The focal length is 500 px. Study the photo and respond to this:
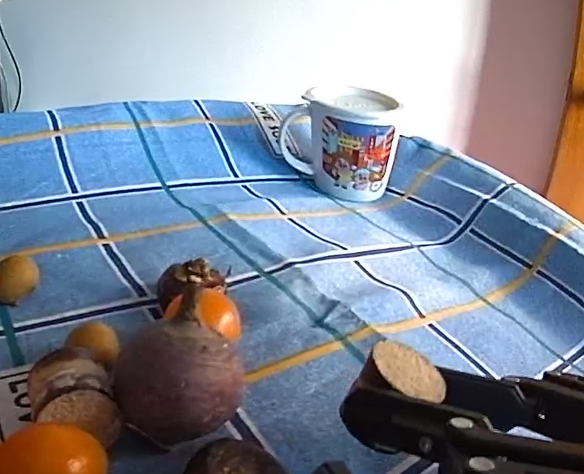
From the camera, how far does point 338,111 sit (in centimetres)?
44.0

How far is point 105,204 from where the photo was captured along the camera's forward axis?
0.37 m

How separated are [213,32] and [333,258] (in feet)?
3.54

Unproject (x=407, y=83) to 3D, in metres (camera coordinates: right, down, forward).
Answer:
(0.290, -0.367, 1.134)

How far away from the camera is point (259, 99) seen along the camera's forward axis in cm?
127.3

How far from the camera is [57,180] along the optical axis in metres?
0.37

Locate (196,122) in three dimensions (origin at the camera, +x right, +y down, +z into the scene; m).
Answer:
(-0.090, -0.116, 0.483)

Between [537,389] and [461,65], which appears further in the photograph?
[461,65]

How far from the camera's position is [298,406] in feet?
0.69

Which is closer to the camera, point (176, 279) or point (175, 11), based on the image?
point (176, 279)

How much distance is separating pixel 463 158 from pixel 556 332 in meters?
0.23

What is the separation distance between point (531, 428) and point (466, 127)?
1.05m

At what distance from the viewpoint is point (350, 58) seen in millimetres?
1163

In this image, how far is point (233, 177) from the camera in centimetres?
46.6

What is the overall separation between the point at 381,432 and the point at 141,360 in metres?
0.09

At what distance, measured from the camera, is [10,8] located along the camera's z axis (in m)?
1.40

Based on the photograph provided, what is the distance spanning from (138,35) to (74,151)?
107.0 centimetres

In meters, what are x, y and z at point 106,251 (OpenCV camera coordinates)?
(-0.118, 0.008, 0.304)

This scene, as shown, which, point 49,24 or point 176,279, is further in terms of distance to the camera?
point 49,24

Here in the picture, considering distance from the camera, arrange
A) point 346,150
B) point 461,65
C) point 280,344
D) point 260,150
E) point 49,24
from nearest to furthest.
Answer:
point 280,344, point 346,150, point 260,150, point 461,65, point 49,24

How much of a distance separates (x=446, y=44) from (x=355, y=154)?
782 millimetres

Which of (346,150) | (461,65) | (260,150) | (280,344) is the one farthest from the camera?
(461,65)

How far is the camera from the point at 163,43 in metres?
1.30
